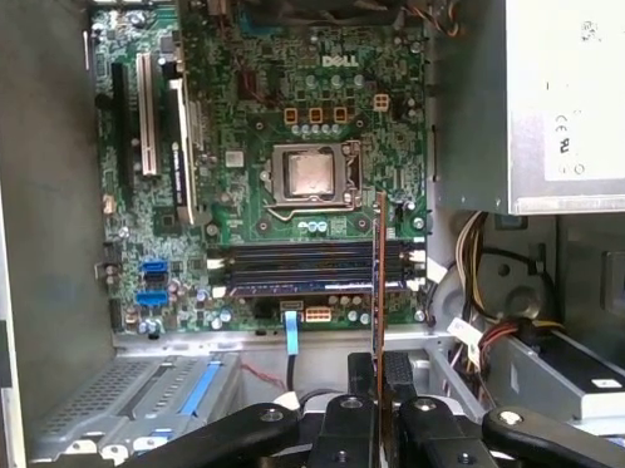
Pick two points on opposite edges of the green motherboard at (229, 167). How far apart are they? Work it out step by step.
Physical span ≈ 24.3 cm
Opposite edges: (102, 171), (424, 162)
Span in pixels = √((424 - 102)² + (171 - 162)²) = 322 px
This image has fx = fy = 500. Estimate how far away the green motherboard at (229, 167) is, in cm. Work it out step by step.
Distance from the camera = focal length · physical span / span in pixels = 500 · 24.3 / 322 = 37.7 cm
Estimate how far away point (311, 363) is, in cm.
40.7
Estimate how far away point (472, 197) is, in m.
0.296
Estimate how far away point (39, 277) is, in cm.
29.0
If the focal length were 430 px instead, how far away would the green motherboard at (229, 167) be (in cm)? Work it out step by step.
Distance from the camera = focal length · physical span / span in pixels = 430 · 24.3 / 322 = 32.5 cm
